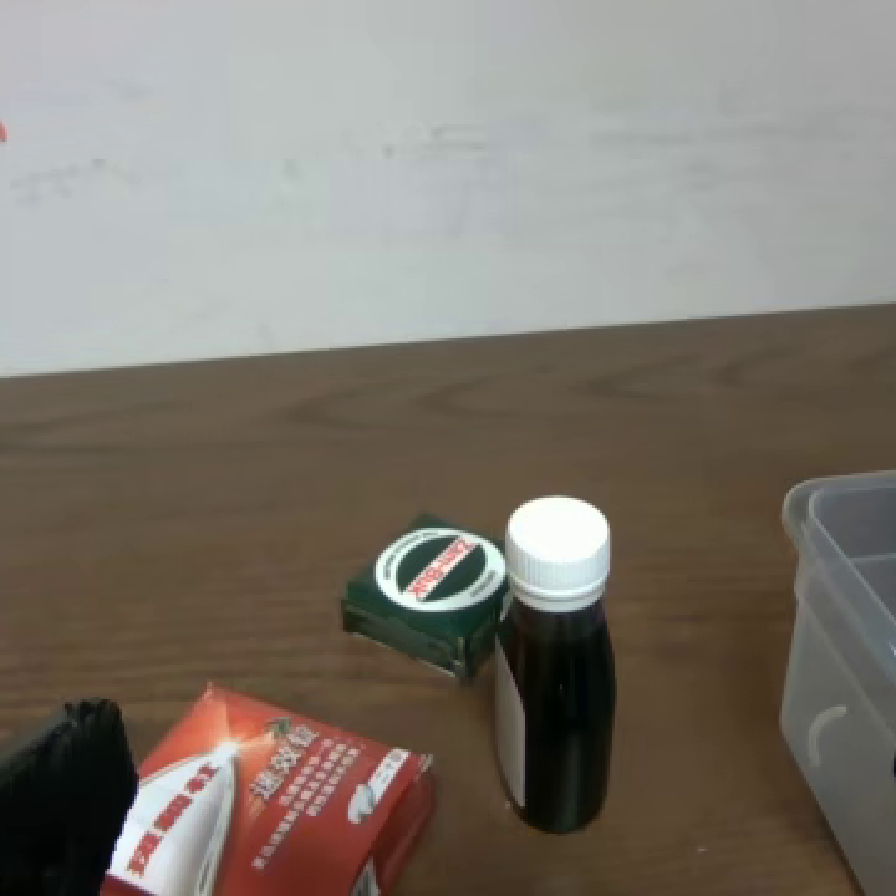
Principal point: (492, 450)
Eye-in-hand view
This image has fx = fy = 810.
**If the camera's axes are x right, y down, z forward, what are the coordinates of the bottle relative to the camera, in centimeters?**
(1.6, 5.6, 23.4)

